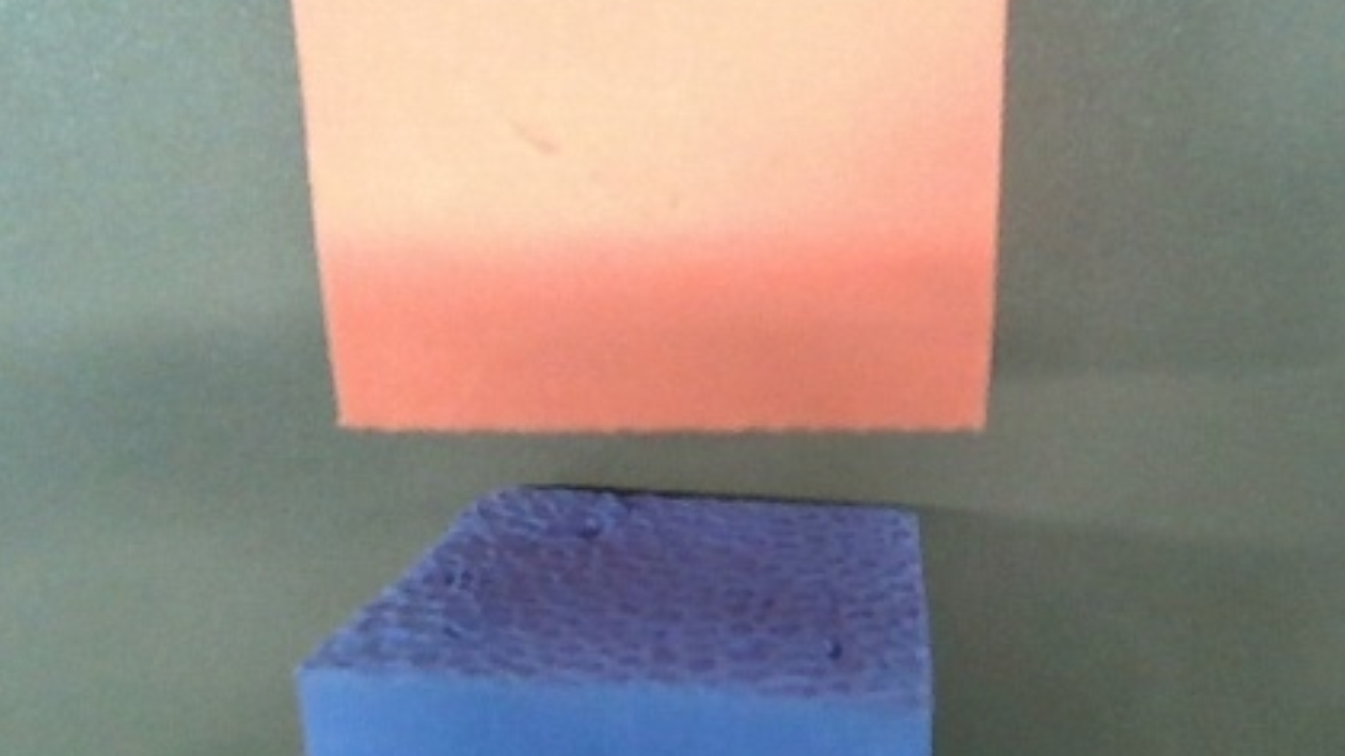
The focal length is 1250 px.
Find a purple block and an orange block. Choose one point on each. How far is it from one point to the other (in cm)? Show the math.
Purple block: pixel (619, 719), depth ≈ 11.0 cm
Orange block: pixel (667, 65), depth ≈ 10.1 cm
Difference across the image ≈ 5.6 cm
Depth difference = 11.0 − 10.1 = 0.9 cm
Straight-line distance = √(difference across the image² + depth difference²) = √(5.6² + 0.9²) = 5.7 cm
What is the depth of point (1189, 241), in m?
0.157
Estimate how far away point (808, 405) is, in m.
0.108
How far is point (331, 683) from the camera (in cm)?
11.2
